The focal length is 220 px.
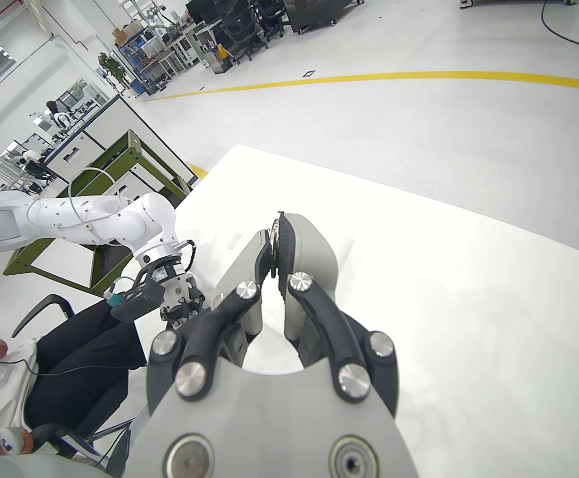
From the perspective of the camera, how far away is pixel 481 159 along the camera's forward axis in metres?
0.963

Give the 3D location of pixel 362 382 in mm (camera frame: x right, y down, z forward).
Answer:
(22, 41, 55)

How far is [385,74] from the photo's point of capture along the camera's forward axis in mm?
1643

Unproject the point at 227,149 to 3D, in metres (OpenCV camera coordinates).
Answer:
(-0.504, -0.744, 2.012)

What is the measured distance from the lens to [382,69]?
170.1 centimetres

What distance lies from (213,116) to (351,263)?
2.844 metres

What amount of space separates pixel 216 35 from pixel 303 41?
1.457m

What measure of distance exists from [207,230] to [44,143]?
5.988 m

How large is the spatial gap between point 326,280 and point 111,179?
0.947 metres

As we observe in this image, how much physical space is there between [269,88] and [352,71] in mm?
941

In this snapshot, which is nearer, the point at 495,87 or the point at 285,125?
the point at 495,87

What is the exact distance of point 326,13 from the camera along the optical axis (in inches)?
101.66

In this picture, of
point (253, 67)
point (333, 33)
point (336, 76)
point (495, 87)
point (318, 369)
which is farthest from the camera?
point (253, 67)

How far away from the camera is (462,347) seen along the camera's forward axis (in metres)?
0.245

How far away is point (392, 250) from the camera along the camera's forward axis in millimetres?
343

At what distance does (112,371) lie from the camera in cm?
61.4

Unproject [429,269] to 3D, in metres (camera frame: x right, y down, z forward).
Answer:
(0.218, 0.060, 0.305)

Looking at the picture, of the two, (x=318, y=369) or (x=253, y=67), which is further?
(x=253, y=67)

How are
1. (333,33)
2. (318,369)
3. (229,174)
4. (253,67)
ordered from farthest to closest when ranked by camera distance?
(253,67) → (333,33) → (229,174) → (318,369)

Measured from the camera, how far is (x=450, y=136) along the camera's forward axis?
110.3 cm

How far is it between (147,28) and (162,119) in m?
2.356

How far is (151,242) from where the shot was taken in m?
0.384

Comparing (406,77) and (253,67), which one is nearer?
(406,77)
